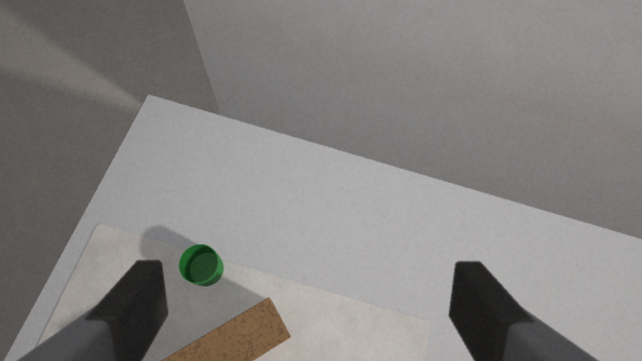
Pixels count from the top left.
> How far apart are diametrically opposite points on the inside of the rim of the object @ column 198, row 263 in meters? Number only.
0.048
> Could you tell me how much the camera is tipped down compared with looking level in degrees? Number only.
68
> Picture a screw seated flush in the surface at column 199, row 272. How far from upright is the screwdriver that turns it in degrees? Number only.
0
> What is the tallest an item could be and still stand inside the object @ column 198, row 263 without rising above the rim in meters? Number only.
0.047
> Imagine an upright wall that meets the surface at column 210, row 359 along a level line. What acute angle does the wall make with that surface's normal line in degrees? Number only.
0
